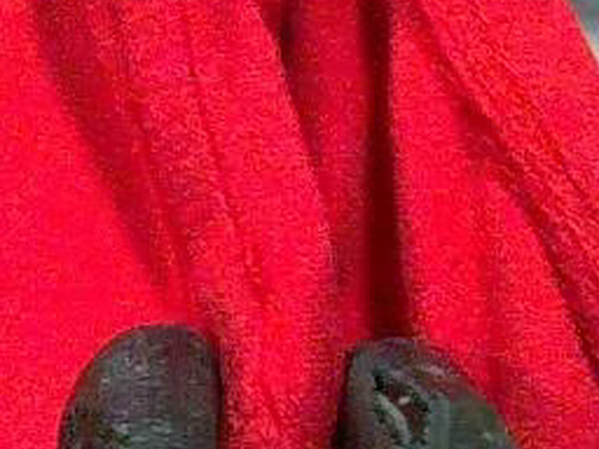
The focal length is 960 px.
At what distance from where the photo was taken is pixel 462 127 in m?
0.113

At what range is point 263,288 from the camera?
0.093 m

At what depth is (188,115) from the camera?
102 mm

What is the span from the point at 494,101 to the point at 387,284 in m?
0.025

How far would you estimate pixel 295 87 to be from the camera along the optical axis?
11.7 cm

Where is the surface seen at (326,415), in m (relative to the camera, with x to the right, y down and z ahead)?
(0.002, 0.017, 0.084)

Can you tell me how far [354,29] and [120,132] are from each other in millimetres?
34

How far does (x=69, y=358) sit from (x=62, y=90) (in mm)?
34

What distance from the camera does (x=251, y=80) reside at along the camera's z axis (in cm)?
10.7

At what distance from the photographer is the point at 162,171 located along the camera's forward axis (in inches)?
3.93

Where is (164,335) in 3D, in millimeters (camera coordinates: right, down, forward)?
(-12, 10, 84)

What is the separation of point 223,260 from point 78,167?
2.6 cm

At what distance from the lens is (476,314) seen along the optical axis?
0.103 meters

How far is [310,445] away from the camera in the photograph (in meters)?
0.082

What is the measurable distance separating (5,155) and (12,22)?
17mm

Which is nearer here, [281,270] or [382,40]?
[281,270]

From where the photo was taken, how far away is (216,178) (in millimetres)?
98

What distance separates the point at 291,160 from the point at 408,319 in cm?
2.1

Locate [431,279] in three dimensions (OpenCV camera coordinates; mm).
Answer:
(14, 6, 103)
